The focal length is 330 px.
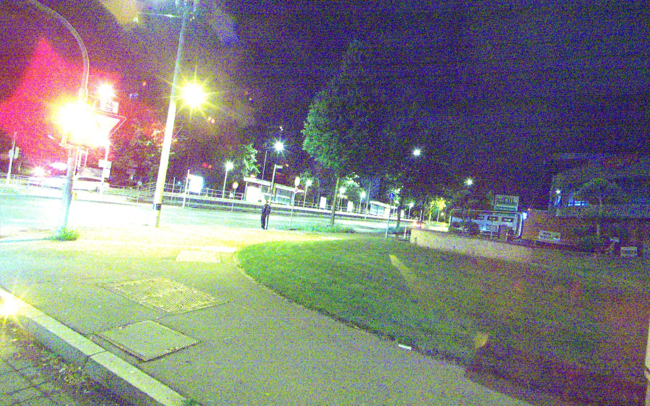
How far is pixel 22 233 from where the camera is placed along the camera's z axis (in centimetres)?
898

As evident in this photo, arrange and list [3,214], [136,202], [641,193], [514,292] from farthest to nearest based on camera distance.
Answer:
[641,193] → [136,202] → [3,214] → [514,292]

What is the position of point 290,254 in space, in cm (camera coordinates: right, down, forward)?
(-87, 99, 811)

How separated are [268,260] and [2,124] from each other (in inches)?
1983

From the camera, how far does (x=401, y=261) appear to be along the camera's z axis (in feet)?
22.2

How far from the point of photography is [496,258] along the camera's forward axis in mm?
7531

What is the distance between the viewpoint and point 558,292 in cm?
552

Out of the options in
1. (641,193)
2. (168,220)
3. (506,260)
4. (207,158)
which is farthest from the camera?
(207,158)

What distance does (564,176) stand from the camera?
50655 mm

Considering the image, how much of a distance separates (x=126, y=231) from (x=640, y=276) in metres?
14.3

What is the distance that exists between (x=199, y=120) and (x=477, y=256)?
7247 centimetres

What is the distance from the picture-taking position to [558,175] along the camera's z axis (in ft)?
173

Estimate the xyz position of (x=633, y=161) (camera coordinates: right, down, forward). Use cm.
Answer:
(3677, -588, 4004)

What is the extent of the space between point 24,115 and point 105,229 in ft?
142

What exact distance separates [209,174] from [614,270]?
63.7 metres

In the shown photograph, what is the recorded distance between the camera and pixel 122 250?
25.2ft

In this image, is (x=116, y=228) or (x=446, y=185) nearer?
(x=116, y=228)

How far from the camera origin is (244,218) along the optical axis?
2775cm

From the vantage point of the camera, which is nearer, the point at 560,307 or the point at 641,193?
the point at 560,307

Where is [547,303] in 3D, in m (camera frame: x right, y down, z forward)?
(3.37, 1.34, 5.08)

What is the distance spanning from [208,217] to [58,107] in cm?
3734

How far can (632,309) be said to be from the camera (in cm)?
512
